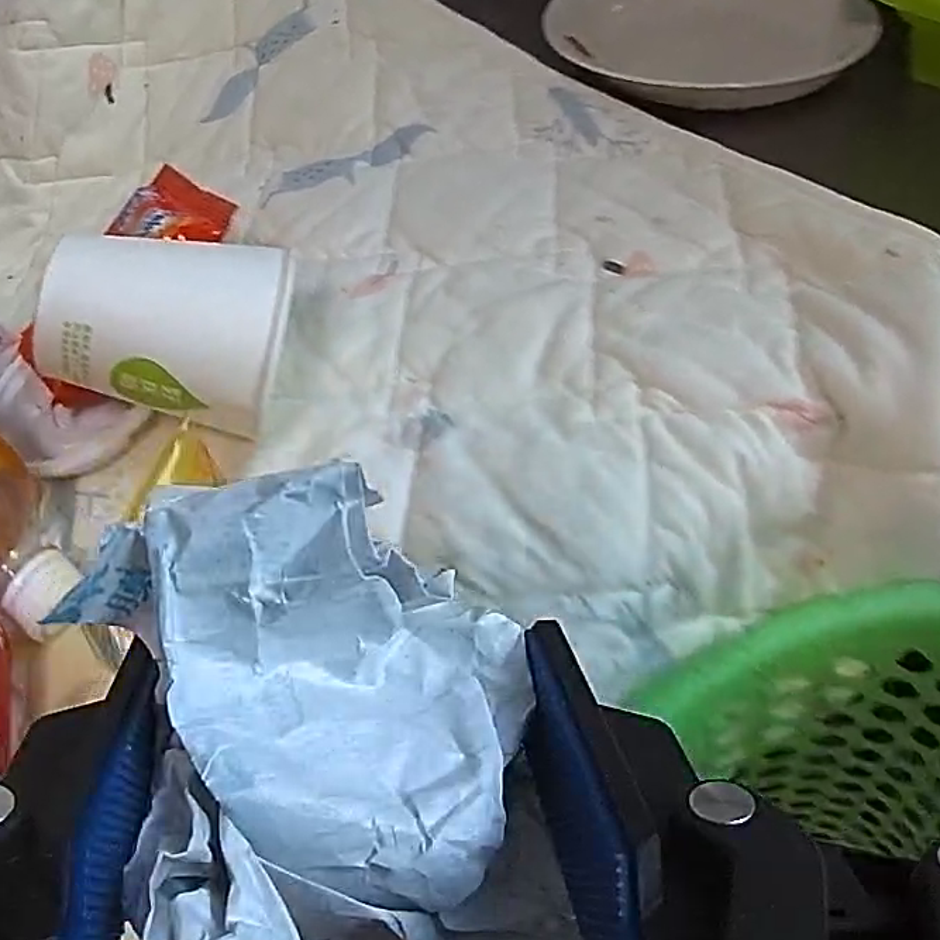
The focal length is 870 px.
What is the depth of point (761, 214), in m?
0.307
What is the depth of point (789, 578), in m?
0.264
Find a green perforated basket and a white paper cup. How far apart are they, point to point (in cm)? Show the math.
Green perforated basket: pixel (897, 720), depth ≈ 27.4 cm
White paper cup: pixel (176, 326), depth ≈ 27.6 cm
Gap in the image plane ≈ 30.8 cm
Depth gap = 27.6 - 27.4 = 0.2 cm
Straight-line distance = sqrt(gap in the image plane^2 + depth gap^2) = sqrt(30.8^2 + 0.2^2) = 30.8 cm
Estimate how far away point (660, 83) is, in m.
0.360
